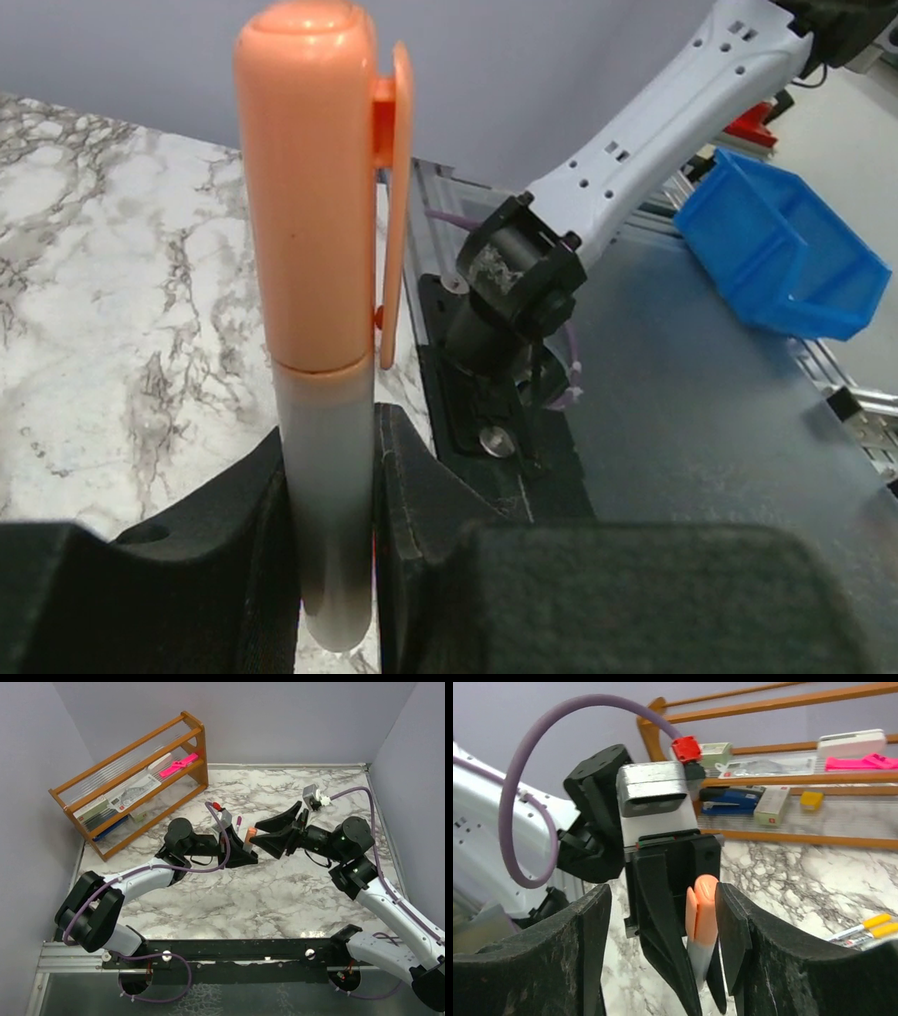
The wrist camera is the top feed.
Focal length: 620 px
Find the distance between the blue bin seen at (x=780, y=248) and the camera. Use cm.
I'd estimate 70.7 centimetres.
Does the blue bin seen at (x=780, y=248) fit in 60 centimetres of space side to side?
Yes.
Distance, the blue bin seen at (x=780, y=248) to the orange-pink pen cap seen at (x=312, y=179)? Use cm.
Estimated: 80.7 centimetres.
